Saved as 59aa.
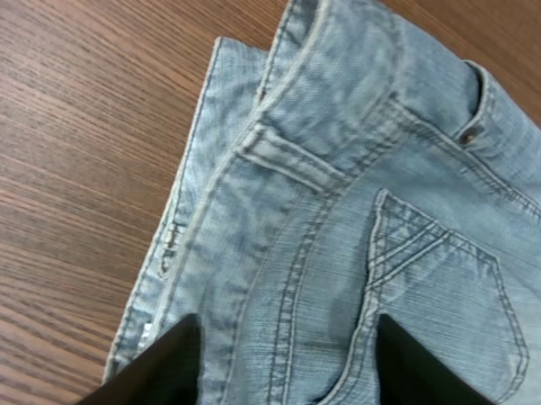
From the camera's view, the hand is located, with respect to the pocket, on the left.
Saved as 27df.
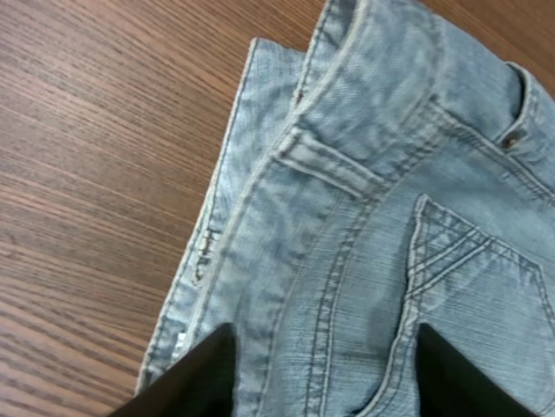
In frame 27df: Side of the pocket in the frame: right.
